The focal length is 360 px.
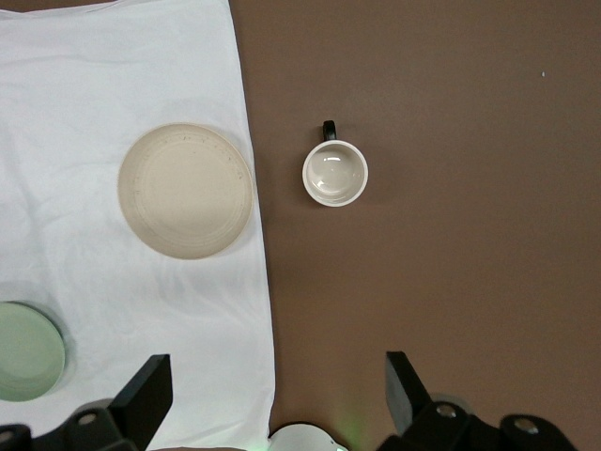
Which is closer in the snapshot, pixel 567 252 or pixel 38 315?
pixel 567 252

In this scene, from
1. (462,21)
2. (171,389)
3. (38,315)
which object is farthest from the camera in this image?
(38,315)

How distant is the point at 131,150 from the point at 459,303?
2.038 ft

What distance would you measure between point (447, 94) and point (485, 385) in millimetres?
534

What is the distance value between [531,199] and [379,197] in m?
0.254

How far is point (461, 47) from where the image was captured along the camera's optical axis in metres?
0.563

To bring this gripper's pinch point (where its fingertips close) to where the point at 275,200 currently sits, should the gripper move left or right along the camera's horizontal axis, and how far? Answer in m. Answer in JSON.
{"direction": "left", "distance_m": 0.036}

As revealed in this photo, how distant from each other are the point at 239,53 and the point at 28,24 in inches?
13.33

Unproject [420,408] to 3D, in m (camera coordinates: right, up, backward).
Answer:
(0.036, -0.056, -0.112)

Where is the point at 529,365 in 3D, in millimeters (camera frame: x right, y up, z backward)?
(421, -258, -669)

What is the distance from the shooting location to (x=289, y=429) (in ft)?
2.281

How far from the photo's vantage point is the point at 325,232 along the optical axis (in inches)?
24.86

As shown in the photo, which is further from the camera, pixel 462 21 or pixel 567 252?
pixel 567 252

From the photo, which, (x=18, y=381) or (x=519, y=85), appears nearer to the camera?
(x=519, y=85)

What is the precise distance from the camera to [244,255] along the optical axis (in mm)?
639

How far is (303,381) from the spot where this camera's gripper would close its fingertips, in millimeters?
577

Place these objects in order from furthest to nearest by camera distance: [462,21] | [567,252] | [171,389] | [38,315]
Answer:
[38,315] → [567,252] → [462,21] → [171,389]

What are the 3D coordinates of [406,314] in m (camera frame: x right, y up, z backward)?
(0.187, -0.158, -0.656)

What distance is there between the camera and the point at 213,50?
57.2 centimetres

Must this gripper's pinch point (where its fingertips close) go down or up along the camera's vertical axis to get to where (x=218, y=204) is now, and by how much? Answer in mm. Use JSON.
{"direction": "up", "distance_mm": 98}

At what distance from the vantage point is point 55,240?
646mm

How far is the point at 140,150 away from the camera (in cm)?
59.6

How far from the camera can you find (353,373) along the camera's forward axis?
68.3 cm

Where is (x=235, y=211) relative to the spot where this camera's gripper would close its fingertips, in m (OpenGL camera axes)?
(-0.103, 0.085, -0.451)

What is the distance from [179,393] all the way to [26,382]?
298mm

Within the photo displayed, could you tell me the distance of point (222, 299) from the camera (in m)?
0.657

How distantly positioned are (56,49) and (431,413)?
2.388 feet
